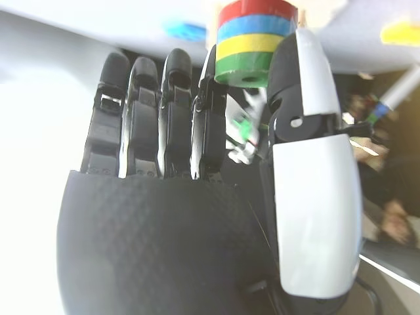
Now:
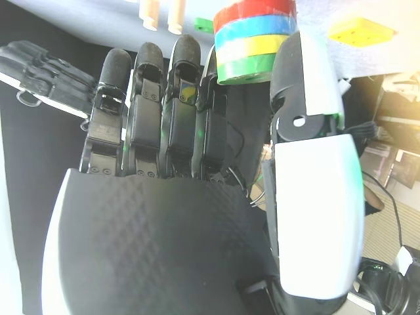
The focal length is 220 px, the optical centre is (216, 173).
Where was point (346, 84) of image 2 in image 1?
[417, 72]
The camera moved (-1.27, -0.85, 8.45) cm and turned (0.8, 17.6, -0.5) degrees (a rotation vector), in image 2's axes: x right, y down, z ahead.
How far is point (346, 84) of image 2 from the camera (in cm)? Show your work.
In image 1: (417, 72)
Lens distortion: too large to triangulate
Depth by eye: about 50.1 cm
